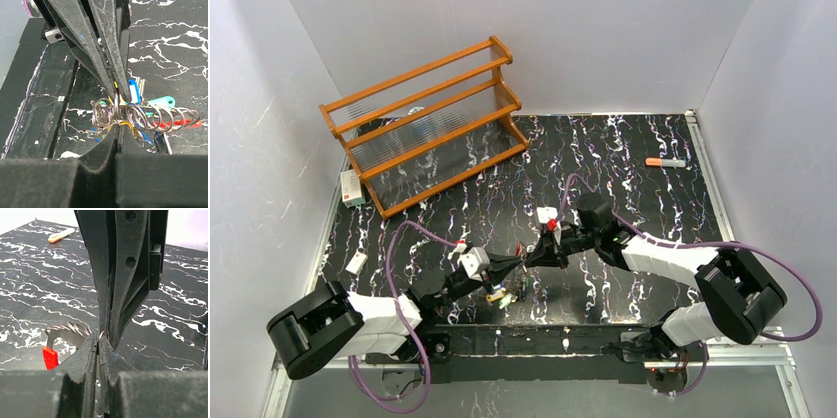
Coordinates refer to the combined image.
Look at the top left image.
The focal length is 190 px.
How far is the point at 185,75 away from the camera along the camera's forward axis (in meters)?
0.271

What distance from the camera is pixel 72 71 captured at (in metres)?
0.327

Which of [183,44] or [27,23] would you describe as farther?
[27,23]

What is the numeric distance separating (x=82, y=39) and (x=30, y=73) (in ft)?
0.811

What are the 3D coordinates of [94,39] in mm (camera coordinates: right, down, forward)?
(-5, -41, 120)

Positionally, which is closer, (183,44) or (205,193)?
(205,193)

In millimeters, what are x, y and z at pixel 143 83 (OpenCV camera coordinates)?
(59, -31, 275)

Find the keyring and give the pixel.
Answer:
[149,117]

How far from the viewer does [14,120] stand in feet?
1.015

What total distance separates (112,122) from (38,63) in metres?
0.249

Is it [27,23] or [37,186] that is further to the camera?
[27,23]

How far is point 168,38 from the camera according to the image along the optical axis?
305mm

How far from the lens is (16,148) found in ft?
0.959

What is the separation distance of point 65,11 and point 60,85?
0.211 metres

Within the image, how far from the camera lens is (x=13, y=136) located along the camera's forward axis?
0.298 meters

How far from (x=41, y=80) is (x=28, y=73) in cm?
3.1

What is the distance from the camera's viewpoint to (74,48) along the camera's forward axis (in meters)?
0.170

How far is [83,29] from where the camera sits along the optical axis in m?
0.118
